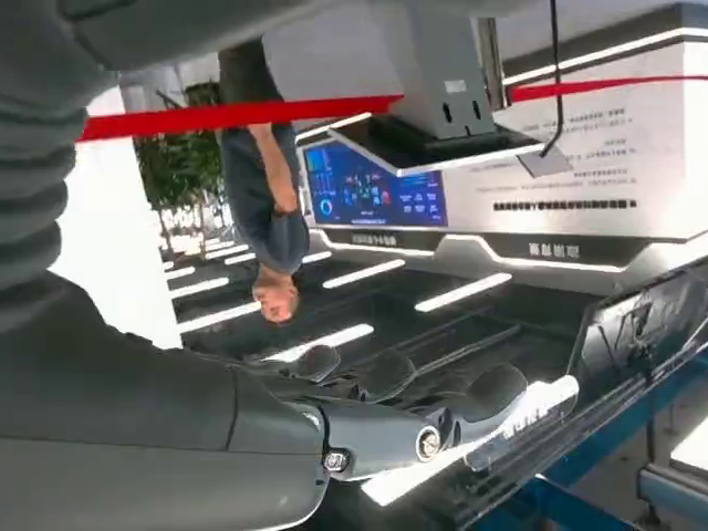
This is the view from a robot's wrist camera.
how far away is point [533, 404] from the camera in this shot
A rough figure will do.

2.4 m.

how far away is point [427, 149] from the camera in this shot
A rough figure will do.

1.1 m.

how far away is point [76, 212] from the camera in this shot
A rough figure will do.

2.3 m.

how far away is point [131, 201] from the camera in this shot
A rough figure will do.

2.4 m.

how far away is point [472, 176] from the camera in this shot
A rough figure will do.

6.0 m.

